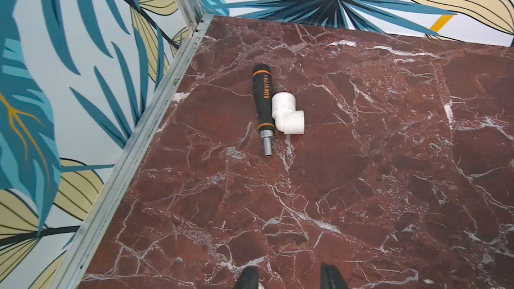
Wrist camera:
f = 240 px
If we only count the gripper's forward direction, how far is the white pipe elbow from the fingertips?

Estimated 27.0 cm.

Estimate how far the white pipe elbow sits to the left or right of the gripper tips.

Close to 0.3 cm to the right.

